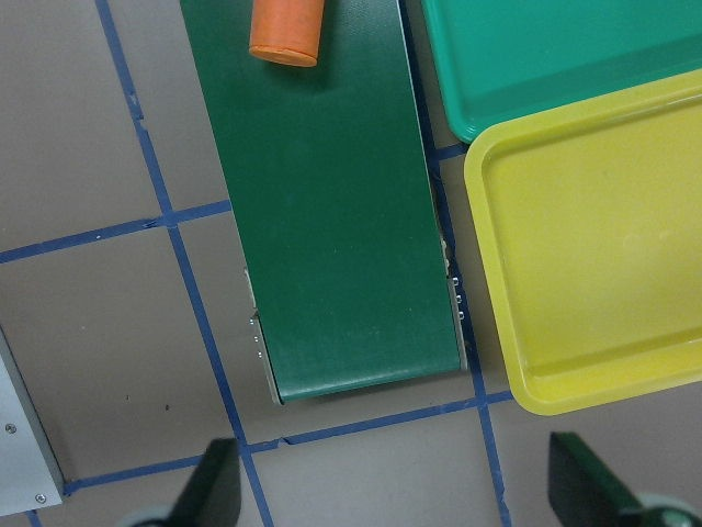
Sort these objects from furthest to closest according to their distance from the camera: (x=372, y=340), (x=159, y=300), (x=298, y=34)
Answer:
(x=159, y=300), (x=372, y=340), (x=298, y=34)

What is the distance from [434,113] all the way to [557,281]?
189 millimetres

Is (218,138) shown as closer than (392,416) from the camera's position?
Yes

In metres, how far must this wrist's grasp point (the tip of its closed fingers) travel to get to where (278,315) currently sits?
0.253

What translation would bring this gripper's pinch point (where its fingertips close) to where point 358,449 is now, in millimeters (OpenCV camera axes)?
(-10, 129, 347)

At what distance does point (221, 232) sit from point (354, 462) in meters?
0.264

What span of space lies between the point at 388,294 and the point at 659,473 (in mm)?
355

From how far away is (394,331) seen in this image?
40.3cm

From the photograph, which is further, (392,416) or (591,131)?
(392,416)

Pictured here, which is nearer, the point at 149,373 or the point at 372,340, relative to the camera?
the point at 372,340

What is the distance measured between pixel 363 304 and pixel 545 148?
0.689 feet

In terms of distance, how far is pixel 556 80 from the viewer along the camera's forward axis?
0.426 m

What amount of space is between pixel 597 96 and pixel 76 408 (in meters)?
0.563

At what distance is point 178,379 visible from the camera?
1.610ft

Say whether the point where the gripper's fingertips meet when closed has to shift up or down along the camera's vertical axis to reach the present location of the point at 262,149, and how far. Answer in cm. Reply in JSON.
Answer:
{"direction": "up", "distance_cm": 14.1}

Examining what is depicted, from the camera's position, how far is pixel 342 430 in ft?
1.647

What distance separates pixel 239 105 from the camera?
36.7 cm

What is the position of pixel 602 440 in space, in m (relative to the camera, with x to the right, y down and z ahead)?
(0.243, 0.179, 0.501)

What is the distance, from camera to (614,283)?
0.465m

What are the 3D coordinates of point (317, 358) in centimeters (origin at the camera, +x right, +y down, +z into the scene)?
(-3.2, 7.9, 40.9)

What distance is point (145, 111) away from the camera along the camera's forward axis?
437 mm

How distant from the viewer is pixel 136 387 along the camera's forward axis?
1.617ft

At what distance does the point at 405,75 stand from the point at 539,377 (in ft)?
0.997

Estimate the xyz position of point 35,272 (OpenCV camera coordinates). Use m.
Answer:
(-0.299, 0.012, 0.469)

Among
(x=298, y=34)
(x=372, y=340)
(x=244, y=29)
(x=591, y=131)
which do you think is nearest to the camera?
(x=298, y=34)

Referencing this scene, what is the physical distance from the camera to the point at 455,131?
41.5 cm

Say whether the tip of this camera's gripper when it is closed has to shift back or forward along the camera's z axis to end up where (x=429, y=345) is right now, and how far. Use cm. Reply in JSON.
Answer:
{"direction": "forward", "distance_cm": 24.6}
